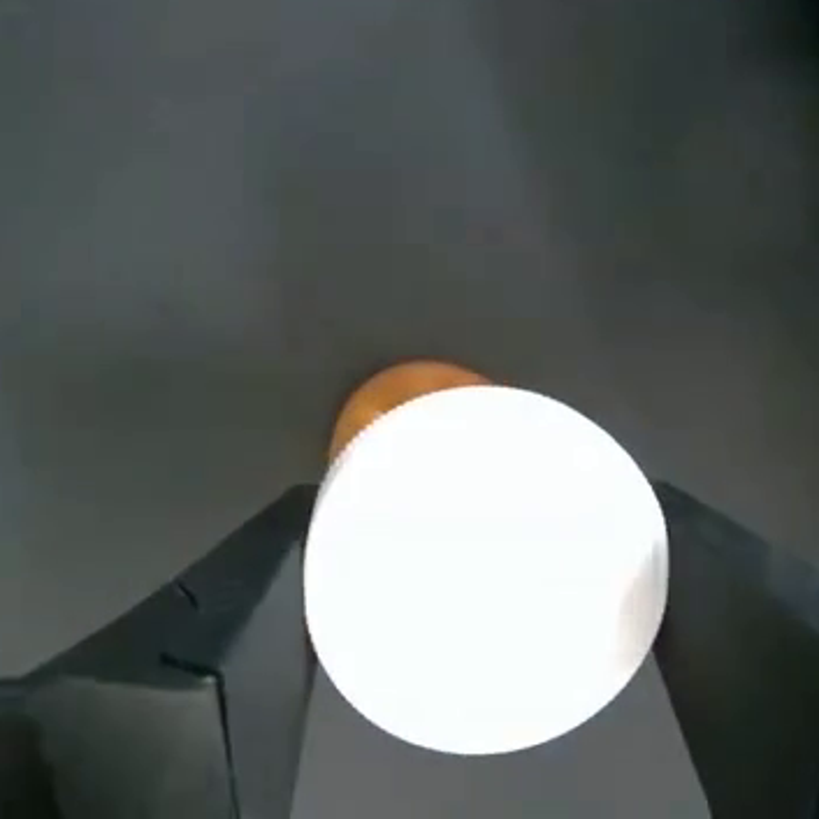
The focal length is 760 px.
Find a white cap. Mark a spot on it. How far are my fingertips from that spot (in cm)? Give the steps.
Where the fingertips would meet: at (501, 528), depth ≈ 10.9 cm
White cap: at (486, 562), depth ≈ 8.8 cm
Forward = object depth - fingertip depth = 8.8 - 10.9 = -2.1 cm
Right of the fingertips ≈ -0.4 cm
Down from the fingertips ≈ 0.1 cm
Total distance = √(forward² + right² + down²) = √((-2.1)² + (-0.4)² + 0.1²) = 2.1 cm
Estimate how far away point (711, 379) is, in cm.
16.0
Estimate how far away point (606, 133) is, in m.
0.149
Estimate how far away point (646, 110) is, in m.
0.149
